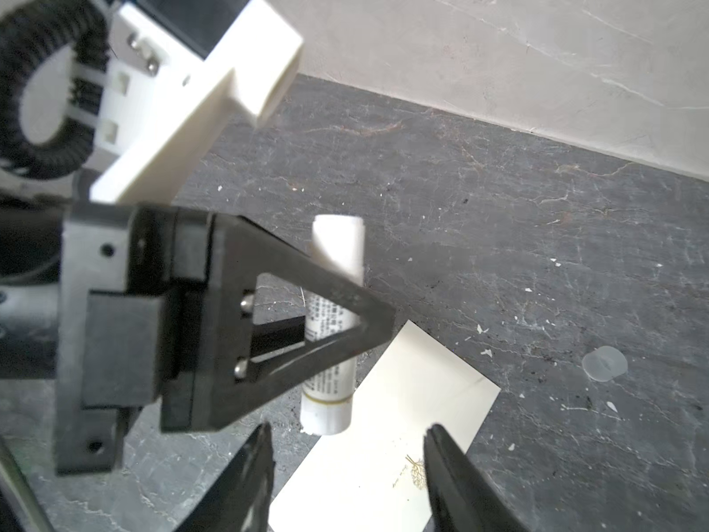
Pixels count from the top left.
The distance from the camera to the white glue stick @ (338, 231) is 12.6 centimeters.
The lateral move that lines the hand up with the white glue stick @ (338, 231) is 0.4 centimeters left.
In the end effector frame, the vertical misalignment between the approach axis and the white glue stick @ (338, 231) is 4.3 centimeters up.
